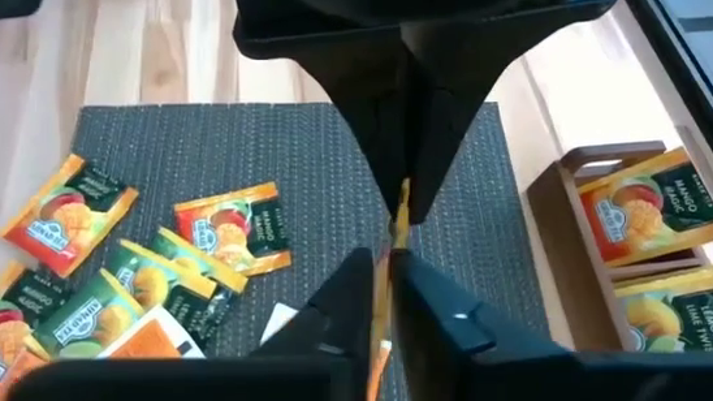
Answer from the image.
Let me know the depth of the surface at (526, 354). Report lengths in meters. Roughly 0.059 m.
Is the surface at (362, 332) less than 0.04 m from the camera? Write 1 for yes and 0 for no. 0
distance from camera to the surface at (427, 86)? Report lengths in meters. Roughly 0.105 m.
